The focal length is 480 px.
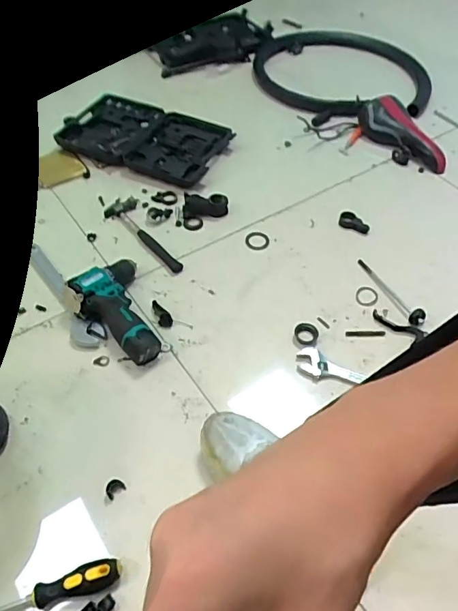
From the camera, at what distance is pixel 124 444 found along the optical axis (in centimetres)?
73.2

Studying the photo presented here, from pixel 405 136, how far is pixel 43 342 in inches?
37.13

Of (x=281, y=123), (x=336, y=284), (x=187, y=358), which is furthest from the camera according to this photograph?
(x=281, y=123)

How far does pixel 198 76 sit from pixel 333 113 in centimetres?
39.2

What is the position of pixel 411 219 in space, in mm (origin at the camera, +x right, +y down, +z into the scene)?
(402, -190, 1060)

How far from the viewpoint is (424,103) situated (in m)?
1.392

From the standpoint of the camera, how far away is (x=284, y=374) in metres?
0.803

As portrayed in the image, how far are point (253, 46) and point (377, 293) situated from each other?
0.930 m

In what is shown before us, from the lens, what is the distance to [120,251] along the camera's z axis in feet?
3.168

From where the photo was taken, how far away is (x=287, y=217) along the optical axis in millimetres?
1065

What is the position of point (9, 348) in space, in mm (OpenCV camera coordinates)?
(-373, 72, 818)

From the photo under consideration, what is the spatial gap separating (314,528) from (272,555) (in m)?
0.018

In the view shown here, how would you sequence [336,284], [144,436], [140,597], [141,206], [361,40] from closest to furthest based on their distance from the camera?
1. [140,597]
2. [144,436]
3. [336,284]
4. [141,206]
5. [361,40]

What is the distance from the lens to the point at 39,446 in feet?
2.373

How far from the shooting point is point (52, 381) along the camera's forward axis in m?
0.797

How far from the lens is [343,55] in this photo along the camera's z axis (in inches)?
56.93

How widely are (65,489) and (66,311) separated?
314 mm

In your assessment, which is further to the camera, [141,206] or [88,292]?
[141,206]

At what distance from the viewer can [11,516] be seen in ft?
2.176

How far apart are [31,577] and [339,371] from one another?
0.537 meters

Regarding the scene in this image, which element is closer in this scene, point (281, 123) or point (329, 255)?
point (329, 255)

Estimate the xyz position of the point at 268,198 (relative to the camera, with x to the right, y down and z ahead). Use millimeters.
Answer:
(96, -262, 1176)

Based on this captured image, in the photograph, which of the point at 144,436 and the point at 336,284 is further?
the point at 336,284
